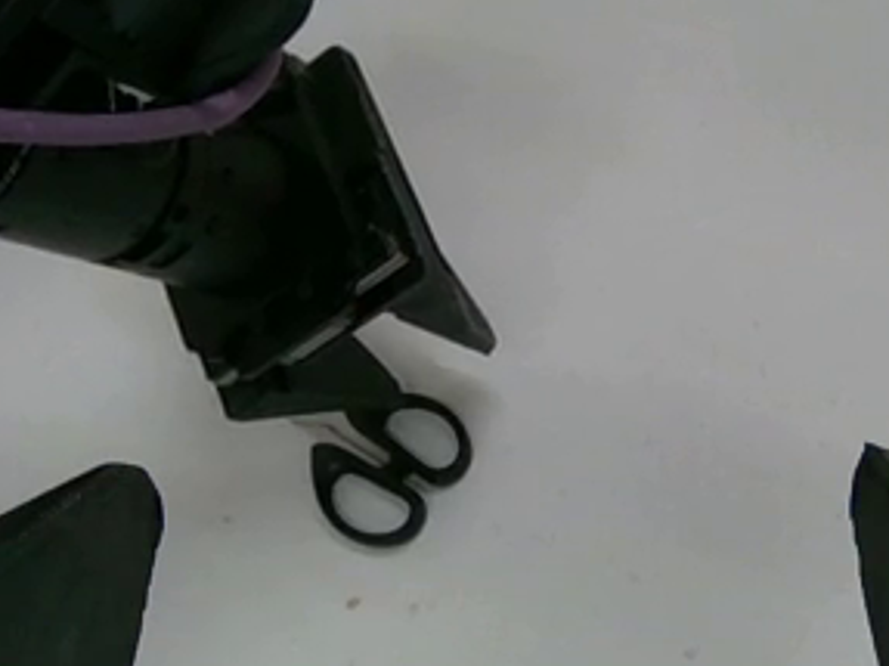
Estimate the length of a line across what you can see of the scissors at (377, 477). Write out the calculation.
Physical size ≈ 6.6 cm
Edge pixels: (316, 497), (472, 446)
Size in the image = √((472 − 316)² + (497 − 446)²) = 164 px
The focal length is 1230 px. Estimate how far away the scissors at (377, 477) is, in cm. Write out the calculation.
Depth = focal length × physical size / size in the image = 1230 × 6.6 / 164 = 49.5 cm
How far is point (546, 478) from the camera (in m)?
0.469
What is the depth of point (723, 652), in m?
0.418
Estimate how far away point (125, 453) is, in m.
0.525
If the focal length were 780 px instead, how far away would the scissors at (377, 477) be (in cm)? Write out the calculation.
Depth = focal length × physical size / size in the image = 780 × 6.6 / 164 = 31.4 cm
